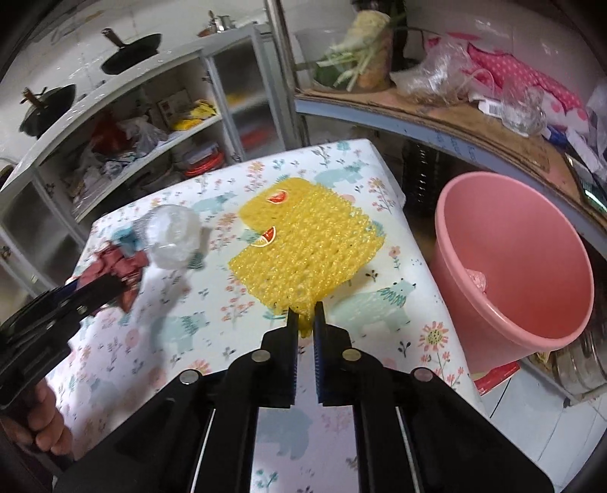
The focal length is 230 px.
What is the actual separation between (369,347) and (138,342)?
0.205 m

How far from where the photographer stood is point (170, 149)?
3.548ft

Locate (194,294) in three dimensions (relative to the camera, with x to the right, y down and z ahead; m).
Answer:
(-0.101, 0.040, 0.196)

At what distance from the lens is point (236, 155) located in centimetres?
93.9

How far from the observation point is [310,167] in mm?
283

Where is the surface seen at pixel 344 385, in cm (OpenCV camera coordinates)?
(1.4, 4.6, 6.9)

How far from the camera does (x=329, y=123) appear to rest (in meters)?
0.537

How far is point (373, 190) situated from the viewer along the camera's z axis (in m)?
0.229

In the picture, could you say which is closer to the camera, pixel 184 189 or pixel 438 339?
pixel 438 339

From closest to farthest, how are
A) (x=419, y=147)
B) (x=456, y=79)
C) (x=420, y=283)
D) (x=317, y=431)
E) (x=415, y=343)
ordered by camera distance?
(x=317, y=431) < (x=415, y=343) < (x=420, y=283) < (x=456, y=79) < (x=419, y=147)

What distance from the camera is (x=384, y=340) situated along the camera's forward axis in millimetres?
142

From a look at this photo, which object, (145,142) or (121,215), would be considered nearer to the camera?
(121,215)

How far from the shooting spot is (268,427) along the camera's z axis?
0.116 m

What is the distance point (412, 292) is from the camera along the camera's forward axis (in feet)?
0.509

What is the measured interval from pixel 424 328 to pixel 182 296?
0.206 metres

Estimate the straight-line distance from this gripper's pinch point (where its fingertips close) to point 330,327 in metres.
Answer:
0.034

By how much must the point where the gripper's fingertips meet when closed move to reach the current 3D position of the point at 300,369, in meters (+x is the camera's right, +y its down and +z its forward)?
(-0.004, 0.043, 0.012)

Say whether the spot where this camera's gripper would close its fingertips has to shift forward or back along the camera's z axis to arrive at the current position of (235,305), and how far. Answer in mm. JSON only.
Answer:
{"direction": "forward", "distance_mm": 53}

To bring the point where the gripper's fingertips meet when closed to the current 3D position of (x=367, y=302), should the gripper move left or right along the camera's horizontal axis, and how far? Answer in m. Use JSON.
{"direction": "right", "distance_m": 0.045}

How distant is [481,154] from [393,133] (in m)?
0.163

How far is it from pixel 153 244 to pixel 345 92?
43.8cm

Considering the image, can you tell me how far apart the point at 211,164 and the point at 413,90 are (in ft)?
2.956

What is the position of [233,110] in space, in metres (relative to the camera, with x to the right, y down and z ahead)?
(-0.275, -0.544, 0.759)

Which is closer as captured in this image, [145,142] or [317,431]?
[317,431]

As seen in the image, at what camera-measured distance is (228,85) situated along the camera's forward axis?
666mm

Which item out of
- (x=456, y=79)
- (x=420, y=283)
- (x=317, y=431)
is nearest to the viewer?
(x=317, y=431)

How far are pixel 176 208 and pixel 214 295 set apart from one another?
9.1 cm
